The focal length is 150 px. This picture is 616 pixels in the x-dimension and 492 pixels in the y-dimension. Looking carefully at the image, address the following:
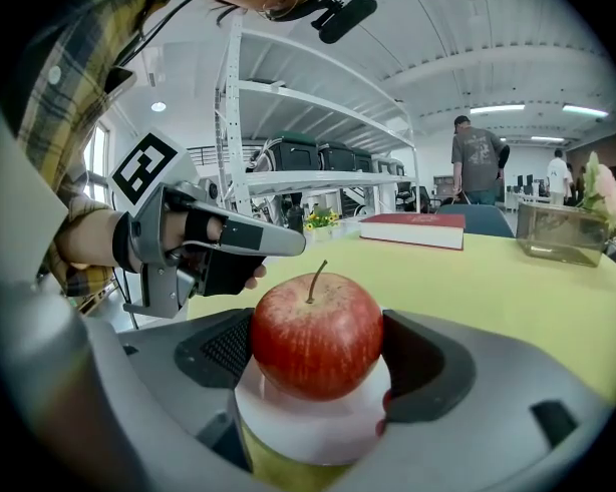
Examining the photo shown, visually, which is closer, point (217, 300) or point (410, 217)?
point (217, 300)

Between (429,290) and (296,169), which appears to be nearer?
(429,290)

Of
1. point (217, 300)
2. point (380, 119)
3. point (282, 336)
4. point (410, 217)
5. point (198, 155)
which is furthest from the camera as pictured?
point (198, 155)

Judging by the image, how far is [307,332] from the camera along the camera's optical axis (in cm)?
6.3

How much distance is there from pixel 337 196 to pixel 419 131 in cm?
356.1

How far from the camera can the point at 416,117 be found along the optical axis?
8.752ft

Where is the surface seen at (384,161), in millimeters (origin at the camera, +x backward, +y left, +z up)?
(-1284, -765, 841)

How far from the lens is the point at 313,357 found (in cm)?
5.8

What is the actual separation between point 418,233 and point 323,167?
0.700 metres

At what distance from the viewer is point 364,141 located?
1.288m

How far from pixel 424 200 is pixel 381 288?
12.358ft

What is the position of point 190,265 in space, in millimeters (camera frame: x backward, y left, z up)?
(-132, 119, -20)

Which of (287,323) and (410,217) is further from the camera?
(410,217)

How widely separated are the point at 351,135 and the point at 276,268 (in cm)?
137.4

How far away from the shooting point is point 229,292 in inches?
6.22

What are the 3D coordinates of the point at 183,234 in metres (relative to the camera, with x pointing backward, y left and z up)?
(-0.105, 0.102, 0.008)

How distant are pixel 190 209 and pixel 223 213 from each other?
2.9 cm

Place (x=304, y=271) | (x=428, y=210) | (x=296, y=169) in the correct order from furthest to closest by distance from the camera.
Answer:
(x=428, y=210) → (x=296, y=169) → (x=304, y=271)

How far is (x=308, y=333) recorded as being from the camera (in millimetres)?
63

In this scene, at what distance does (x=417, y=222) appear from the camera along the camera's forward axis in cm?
31.4

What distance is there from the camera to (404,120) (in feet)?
8.989

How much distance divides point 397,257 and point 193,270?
339mm

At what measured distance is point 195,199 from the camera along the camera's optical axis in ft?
0.343
